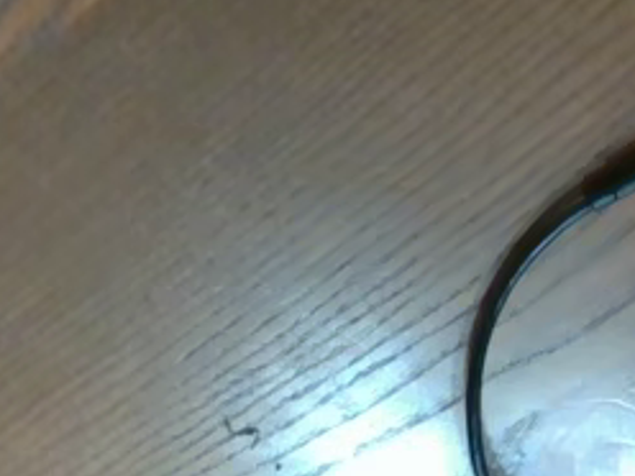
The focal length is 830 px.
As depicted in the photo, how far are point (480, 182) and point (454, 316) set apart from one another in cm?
4.2

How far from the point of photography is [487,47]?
9.33 inches

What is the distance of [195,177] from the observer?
25.4cm

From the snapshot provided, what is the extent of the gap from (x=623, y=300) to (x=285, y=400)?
0.109 meters

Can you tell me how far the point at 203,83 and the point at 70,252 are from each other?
7.0cm

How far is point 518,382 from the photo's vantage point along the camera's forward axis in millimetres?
262

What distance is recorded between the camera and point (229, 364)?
0.269 m

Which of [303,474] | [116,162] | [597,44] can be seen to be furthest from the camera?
[303,474]

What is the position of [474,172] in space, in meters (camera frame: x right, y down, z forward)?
(0.046, -0.019, 0.246)

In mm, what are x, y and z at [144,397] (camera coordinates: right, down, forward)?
(-58, 53, 274)

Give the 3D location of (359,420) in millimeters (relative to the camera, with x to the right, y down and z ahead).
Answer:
(14, 60, 270)

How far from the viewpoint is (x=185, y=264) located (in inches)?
10.28

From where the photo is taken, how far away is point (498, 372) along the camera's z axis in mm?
262

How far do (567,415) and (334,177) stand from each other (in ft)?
0.346

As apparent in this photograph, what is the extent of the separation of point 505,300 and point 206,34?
11.9 cm

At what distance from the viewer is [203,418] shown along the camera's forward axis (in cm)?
27.4

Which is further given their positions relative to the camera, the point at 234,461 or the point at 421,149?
the point at 234,461

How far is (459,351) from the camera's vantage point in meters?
0.261

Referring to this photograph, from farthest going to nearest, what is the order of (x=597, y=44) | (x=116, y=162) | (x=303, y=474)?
(x=303, y=474)
(x=116, y=162)
(x=597, y=44)

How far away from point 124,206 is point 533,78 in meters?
0.128

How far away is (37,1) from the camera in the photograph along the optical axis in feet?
0.801

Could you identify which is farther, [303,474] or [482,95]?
[303,474]

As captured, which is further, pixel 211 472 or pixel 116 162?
pixel 211 472
